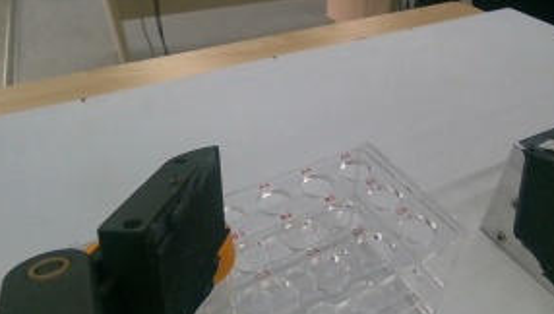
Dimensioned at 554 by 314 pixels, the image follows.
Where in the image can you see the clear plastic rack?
(343,254)

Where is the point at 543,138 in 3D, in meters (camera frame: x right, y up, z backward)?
(0.156, 0.011, -0.229)

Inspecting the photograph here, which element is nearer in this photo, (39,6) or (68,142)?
(68,142)

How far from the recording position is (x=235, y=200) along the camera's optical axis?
20.4 centimetres

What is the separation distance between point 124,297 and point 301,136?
297 millimetres

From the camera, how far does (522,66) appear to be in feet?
1.504

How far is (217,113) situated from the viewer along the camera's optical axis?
394 millimetres

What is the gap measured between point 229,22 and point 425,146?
215.1 cm

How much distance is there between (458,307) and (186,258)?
0.667 ft

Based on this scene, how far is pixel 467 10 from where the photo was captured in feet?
2.153

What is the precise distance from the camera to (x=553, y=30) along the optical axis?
1.779 ft

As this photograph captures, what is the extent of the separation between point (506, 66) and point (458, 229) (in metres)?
0.359

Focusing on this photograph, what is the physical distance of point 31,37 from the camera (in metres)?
2.320

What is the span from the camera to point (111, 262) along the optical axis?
6.9cm

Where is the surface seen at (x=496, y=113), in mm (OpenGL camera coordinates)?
(212, 42, -383)

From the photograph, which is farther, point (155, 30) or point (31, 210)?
point (155, 30)

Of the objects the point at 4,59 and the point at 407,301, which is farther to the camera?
the point at 4,59

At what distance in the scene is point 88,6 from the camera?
267.8cm
